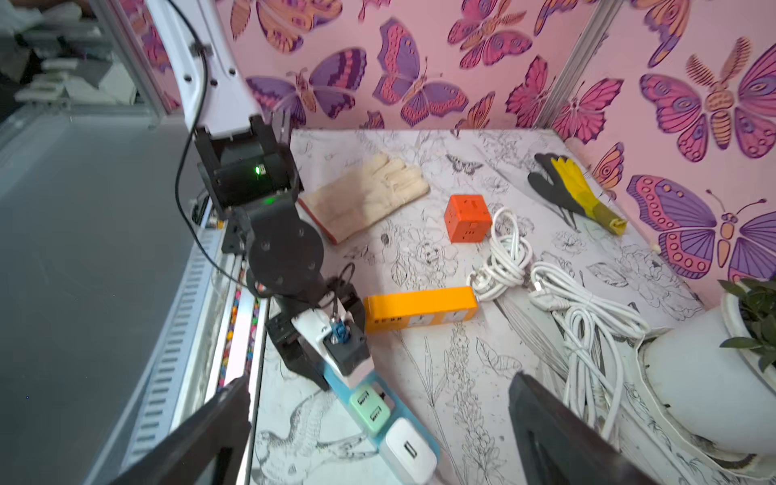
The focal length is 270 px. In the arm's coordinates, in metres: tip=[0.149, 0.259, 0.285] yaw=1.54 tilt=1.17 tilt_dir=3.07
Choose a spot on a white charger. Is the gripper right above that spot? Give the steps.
White charger: at (405, 450)
Spot straight below the gripper: (355, 456)
Offset right in the image ≈ 0.043 m
Offset up in the image ≈ 0.000 m
Image right, in the arm's axes = (cos(yaw), sin(yaw)) = (cos(1.54), sin(1.54)) = (0.031, 1.000)
Image up, in the arm's axes = (-sin(yaw), cos(yaw)) = (-1.000, 0.031)
Move = offset right · image right + offset up · image up = 0.043 · (0.031, 1.000) + 0.000 · (-1.000, 0.031) = (0.001, 0.043) m
Goal = tip + move = (0.149, 0.259) + (0.001, 0.043) = (0.150, 0.302) m
Distance to move = √(0.001² + 0.043²) = 0.043 m
Lined up (within 0.02 m)? 0.043 ≥ 0.02, so no
